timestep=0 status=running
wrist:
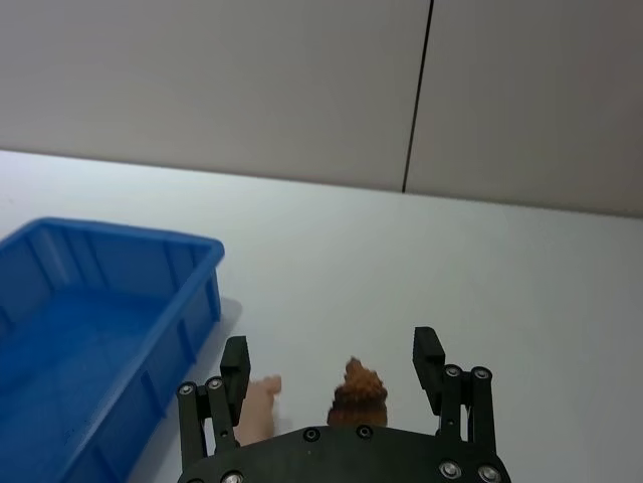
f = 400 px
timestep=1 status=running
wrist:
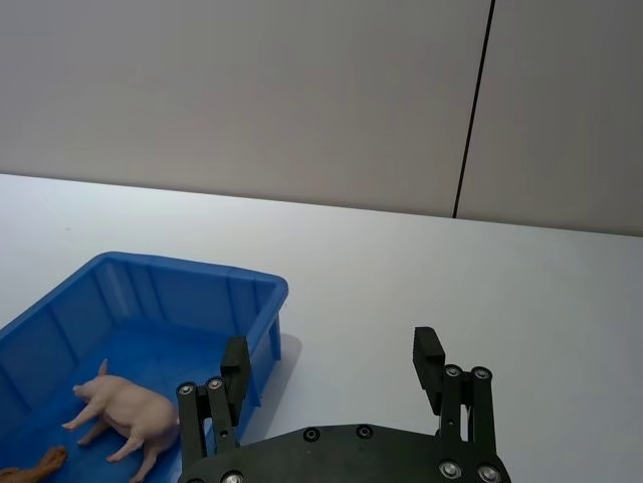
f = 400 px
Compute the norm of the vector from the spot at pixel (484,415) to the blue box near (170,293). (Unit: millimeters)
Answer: Estimated: 278 millimetres.
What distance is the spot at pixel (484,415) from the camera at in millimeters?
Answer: Its depth is about 135 millimetres.
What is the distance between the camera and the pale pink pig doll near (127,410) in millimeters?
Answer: I'd say 261 millimetres.
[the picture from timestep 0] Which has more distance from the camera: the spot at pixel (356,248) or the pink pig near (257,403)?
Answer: The spot at pixel (356,248), I'd say.
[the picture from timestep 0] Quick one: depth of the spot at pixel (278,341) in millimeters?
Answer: The camera is 331 millimetres from the spot at pixel (278,341).
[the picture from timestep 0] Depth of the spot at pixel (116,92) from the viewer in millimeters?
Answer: It's roughly 548 millimetres from the lens.
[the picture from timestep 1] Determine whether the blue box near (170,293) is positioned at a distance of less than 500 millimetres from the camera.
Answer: yep
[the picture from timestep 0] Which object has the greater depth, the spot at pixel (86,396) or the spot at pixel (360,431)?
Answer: The spot at pixel (86,396) sits farther back.
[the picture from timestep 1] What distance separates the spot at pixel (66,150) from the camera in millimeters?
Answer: The camera is 625 millimetres from the spot at pixel (66,150).
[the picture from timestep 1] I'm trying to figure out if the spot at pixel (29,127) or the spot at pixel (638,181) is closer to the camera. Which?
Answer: That's the spot at pixel (638,181).
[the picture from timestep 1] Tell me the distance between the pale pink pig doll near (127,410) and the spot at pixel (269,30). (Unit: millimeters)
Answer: I get 425 millimetres.
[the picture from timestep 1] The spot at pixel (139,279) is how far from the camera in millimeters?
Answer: Looks like 343 millimetres.
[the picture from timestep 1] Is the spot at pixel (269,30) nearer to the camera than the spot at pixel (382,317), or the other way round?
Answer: The closer one is the spot at pixel (382,317).
